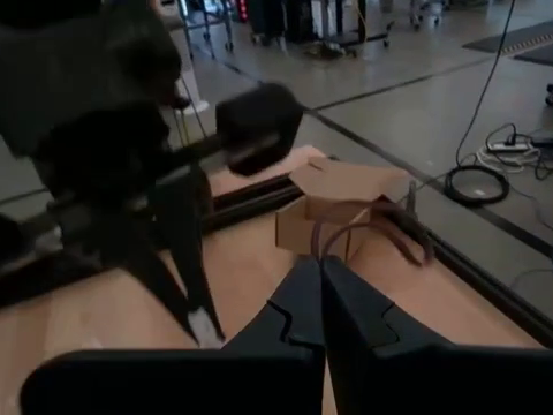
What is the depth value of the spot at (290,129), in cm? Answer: 20.0 cm.
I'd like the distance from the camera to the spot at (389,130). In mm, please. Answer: 2503 mm.
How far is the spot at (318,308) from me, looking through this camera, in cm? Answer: 7.3 cm.
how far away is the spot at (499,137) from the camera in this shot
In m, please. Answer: 2.198 m.
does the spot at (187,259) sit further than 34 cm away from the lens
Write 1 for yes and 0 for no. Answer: 0
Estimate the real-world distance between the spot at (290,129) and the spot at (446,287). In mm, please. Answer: 373 mm.
